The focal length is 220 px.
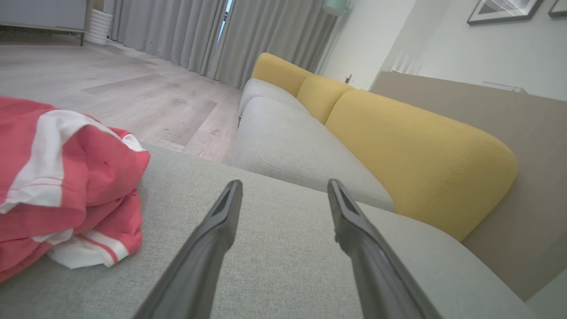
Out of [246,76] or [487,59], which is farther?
[246,76]

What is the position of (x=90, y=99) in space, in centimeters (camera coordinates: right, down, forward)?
(-111.2, -40.4, 120.6)

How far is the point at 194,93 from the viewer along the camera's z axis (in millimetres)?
2188

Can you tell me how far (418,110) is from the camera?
0.967 m

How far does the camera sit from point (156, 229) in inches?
9.14

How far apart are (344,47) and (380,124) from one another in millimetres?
1988

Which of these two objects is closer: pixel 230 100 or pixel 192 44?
pixel 230 100

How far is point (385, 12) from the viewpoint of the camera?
1924 mm

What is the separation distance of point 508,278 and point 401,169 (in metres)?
0.502

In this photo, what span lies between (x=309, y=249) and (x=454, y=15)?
6.995ft

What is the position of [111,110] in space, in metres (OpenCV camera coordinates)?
(-0.974, -0.334, 1.200)

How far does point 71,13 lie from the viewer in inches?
69.20

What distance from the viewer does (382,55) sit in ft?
5.836

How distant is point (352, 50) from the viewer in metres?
2.349

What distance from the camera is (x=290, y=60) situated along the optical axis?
3.300 m

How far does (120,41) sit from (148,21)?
48.7 cm

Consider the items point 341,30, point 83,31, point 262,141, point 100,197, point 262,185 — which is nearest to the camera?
point 100,197

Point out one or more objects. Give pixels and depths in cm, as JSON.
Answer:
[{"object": "garment", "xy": [62, 191], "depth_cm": 12.9}]
